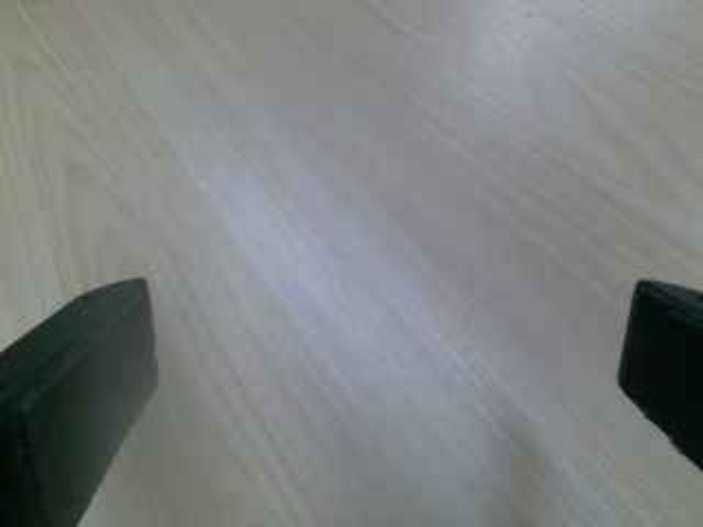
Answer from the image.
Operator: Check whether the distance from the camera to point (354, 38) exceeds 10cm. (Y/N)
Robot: Y
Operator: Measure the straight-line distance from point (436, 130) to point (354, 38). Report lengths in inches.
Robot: ~2.6in
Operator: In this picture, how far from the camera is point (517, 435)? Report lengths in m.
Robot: ~0.126m
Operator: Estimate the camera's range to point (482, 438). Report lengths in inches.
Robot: ~5.0in
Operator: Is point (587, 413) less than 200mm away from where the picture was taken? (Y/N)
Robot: Y
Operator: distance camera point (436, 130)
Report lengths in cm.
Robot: ~18.4cm
